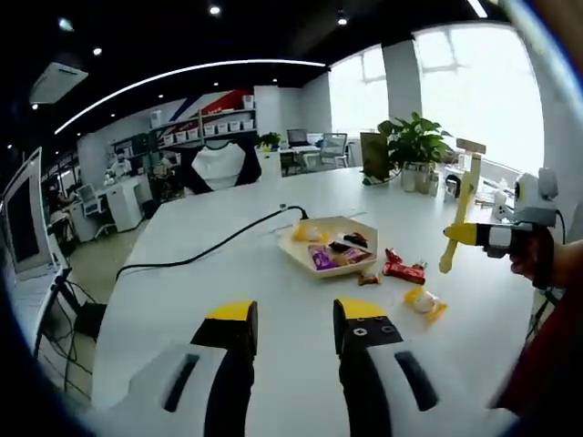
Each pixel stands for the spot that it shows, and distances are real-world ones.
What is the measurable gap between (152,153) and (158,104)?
2.19 meters

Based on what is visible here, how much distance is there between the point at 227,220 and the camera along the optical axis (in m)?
0.58

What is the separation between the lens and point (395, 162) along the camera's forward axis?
797mm

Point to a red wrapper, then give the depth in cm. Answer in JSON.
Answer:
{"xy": [404, 269], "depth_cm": 30.4}

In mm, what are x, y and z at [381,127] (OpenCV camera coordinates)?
(410, -436, 800)

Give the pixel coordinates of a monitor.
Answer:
(23, 218)

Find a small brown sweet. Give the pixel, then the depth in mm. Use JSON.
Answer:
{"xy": [369, 279], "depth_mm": 303}

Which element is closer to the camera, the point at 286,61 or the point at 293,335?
the point at 293,335

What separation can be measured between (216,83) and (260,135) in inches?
74.51

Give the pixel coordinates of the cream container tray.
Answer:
[301,257]

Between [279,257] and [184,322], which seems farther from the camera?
[279,257]

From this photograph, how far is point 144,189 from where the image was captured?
2745mm

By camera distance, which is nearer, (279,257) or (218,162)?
(279,257)

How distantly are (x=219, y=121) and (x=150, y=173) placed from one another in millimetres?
2165

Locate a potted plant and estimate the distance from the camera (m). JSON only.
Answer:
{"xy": [414, 146], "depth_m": 0.689}

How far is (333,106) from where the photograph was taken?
364.8 cm

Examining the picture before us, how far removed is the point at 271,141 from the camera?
2.99 m

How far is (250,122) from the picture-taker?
4.31m

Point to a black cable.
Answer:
(209, 250)

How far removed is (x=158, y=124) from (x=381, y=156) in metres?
4.98

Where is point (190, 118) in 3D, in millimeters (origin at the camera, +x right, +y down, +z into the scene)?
(-2663, -2436, 3804)

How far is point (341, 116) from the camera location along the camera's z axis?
3.54 meters

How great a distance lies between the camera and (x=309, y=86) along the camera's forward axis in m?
4.19
